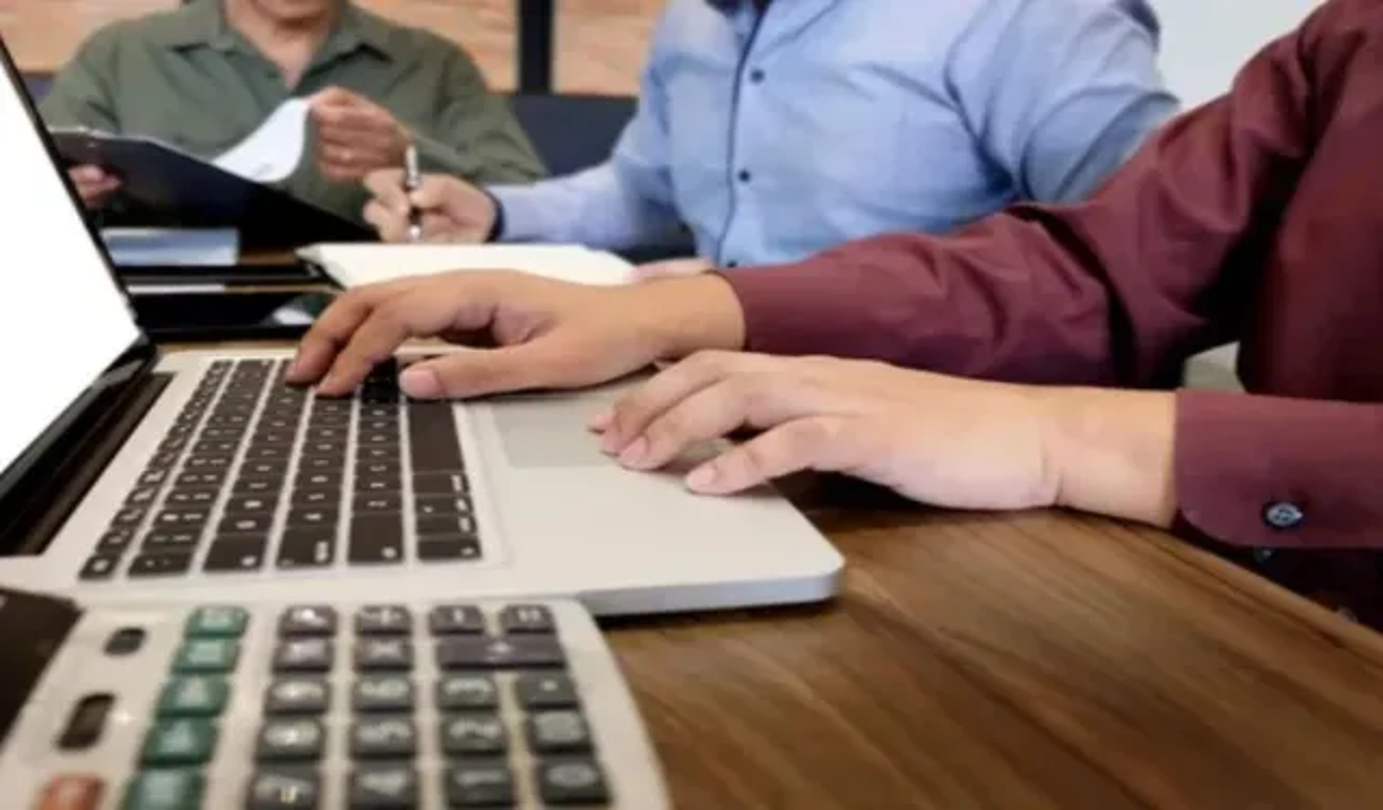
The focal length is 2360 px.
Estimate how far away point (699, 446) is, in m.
1.211
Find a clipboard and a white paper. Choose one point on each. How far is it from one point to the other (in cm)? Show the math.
Clipboard: pixel (204, 193), depth ≈ 183.2 cm
White paper: pixel (463, 258), depth ≈ 167.8 cm
Difference in the image plane ≈ 22.4 cm
Depth difference = 183.2 - 167.8 = 15.4 cm
Total distance = √(difference in the image plane² + depth difference²) = √(22.4² + 15.4²) = 27.2 cm
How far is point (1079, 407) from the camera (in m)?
1.229
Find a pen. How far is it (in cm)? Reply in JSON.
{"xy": [411, 189], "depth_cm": 196.8}
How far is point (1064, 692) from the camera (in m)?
1.044
